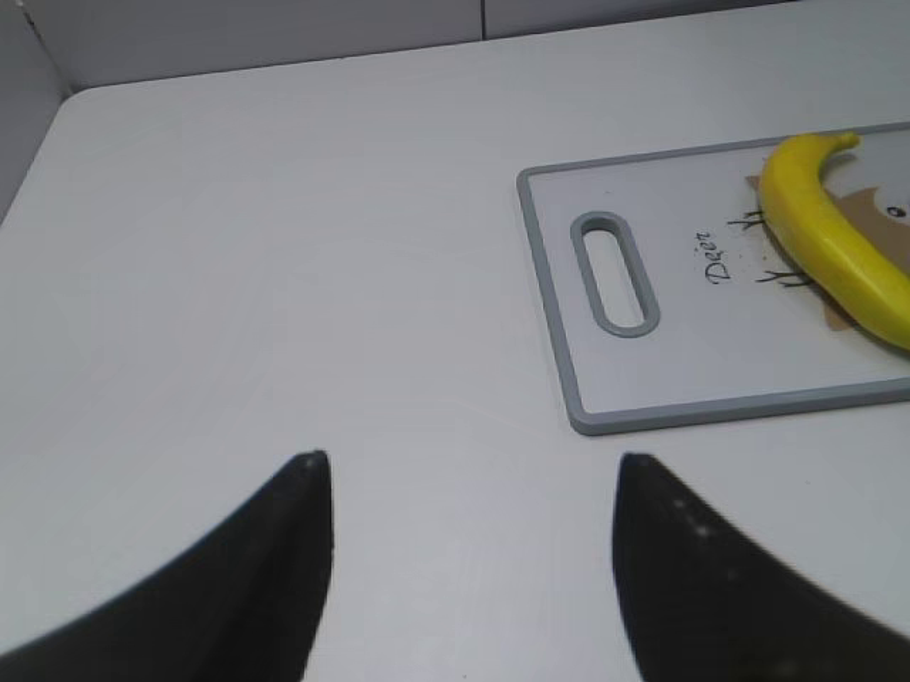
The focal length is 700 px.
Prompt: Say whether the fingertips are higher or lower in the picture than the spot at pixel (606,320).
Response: Lower.

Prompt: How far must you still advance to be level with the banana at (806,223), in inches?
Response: 12.5 inches.

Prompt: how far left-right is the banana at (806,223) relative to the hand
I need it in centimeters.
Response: 20.6 centimeters to the right.

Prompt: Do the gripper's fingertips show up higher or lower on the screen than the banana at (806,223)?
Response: Lower.

